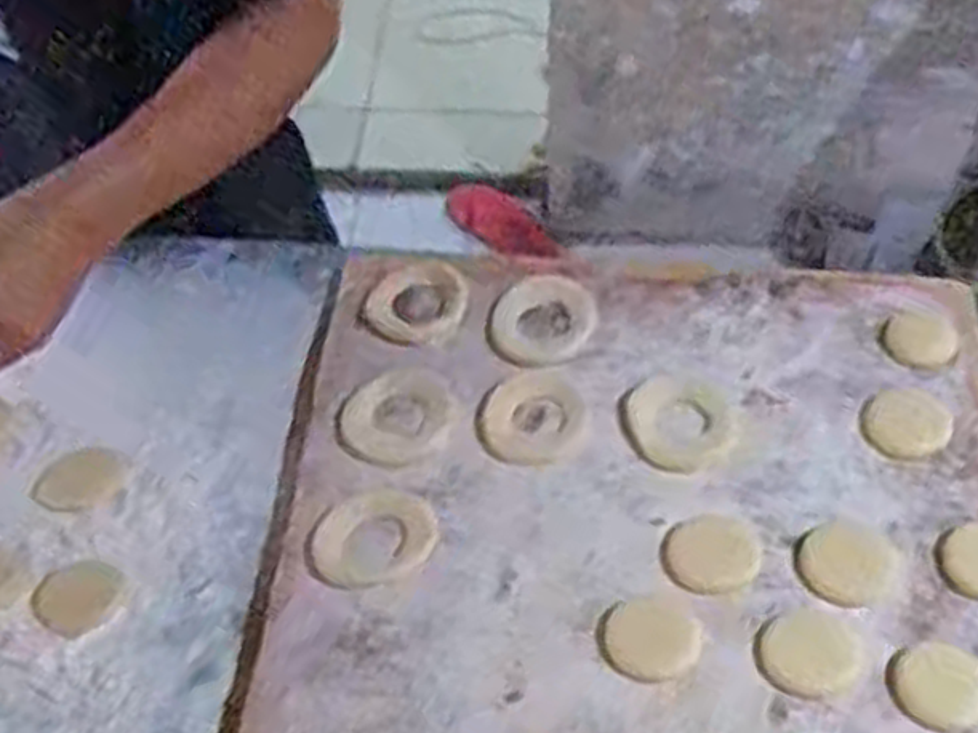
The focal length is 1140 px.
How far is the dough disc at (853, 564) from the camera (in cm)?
62.2
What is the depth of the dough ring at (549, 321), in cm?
72.2
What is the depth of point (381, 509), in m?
0.628
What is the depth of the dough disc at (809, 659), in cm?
58.7
